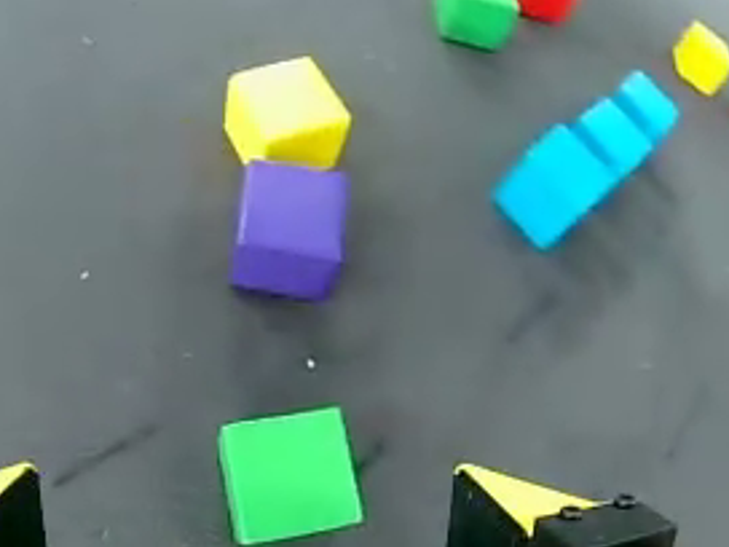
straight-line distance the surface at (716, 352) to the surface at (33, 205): 29.2cm.
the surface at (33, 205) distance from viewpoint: 16.7cm.
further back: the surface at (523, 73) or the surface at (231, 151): The surface at (523, 73).
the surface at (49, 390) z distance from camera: 14.6cm.
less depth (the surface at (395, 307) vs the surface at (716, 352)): The surface at (395, 307).
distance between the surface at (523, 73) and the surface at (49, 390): 25.1cm.
